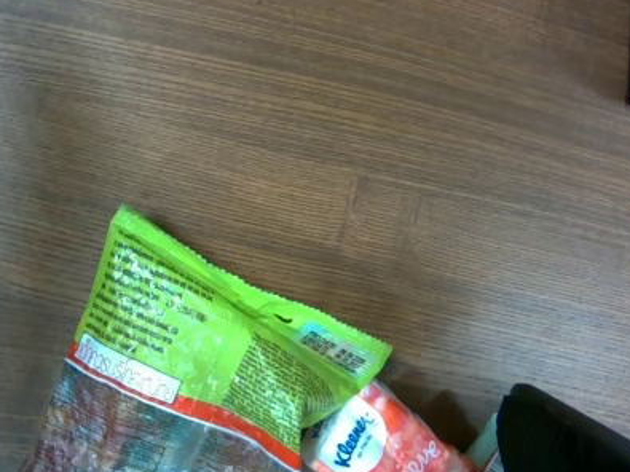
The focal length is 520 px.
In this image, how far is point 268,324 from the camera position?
232 millimetres

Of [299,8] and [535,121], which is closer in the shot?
[299,8]

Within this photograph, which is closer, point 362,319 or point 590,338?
point 362,319

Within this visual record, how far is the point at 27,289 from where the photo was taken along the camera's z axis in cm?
23.3

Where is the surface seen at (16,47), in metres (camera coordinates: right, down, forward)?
(-0.145, -0.092, 0.233)

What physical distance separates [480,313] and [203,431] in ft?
0.546

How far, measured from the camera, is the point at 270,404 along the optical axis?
0.717ft

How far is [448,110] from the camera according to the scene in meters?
0.298

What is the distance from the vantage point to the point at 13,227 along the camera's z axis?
0.232 m

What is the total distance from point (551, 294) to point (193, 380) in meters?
0.211

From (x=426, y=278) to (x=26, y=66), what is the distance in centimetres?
23.4

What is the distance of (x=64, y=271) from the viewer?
0.238 meters

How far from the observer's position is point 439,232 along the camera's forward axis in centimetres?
29.6

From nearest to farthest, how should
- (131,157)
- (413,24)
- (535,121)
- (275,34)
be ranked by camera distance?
(131,157) → (275,34) → (413,24) → (535,121)

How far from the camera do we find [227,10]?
0.263m

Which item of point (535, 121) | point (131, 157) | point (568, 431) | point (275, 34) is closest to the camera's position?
point (568, 431)

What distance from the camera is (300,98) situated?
27.4 cm

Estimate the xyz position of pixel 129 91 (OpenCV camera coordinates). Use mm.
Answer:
(-93, -72, 249)

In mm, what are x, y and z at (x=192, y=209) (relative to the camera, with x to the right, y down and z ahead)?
(-62, -13, 257)

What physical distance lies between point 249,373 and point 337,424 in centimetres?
5.7

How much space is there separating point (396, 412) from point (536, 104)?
19.1cm

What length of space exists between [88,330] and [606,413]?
0.295 metres

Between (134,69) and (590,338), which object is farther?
(590,338)
